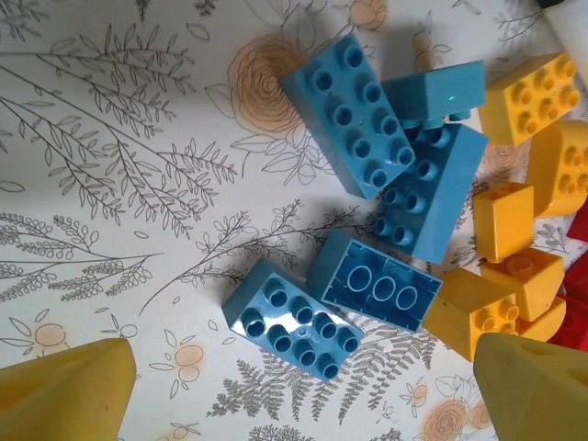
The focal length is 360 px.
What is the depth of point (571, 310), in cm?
24.9
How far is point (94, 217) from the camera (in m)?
0.141
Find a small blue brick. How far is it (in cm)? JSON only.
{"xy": [354, 277], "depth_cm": 17.2}
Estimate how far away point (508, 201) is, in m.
0.201
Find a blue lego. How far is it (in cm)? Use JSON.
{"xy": [335, 92], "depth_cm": 14.5}
